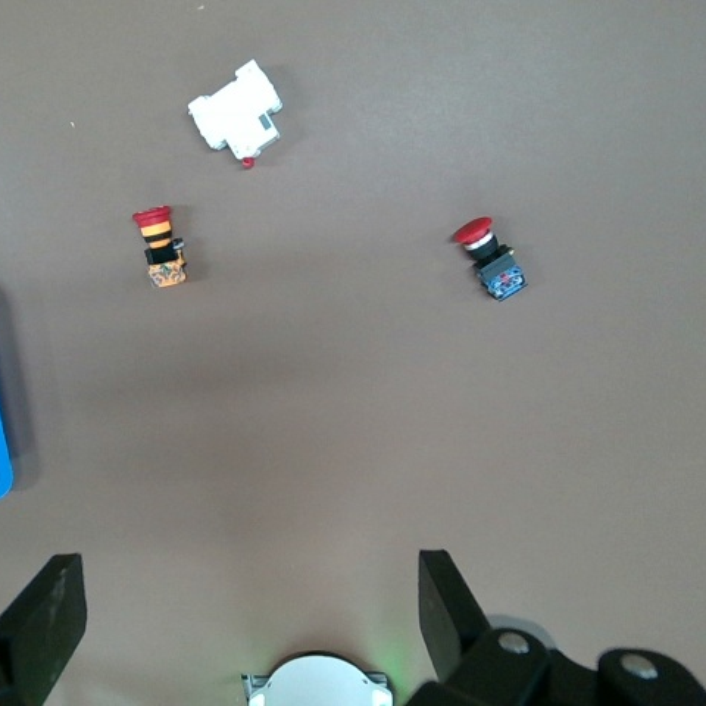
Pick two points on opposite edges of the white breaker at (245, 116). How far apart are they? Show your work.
Actual span ≈ 7.7 cm
Endpoints: (207, 143), (277, 94)
Span in pixels = √((277 − 207)² + (143 − 94)²) = 85 px
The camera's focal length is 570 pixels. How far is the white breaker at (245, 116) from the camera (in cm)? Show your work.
Depth = focal length × actual span / span in pixels = 570 × 7.7 / 85 = 51.6 cm
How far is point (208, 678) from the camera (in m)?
0.758
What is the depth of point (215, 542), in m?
0.694
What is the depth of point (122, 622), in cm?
74.1
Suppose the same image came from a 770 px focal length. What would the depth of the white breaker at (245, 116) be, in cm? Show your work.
Depth = focal length × actual span / span in pixels = 770 × 7.7 / 85 = 69.8 cm
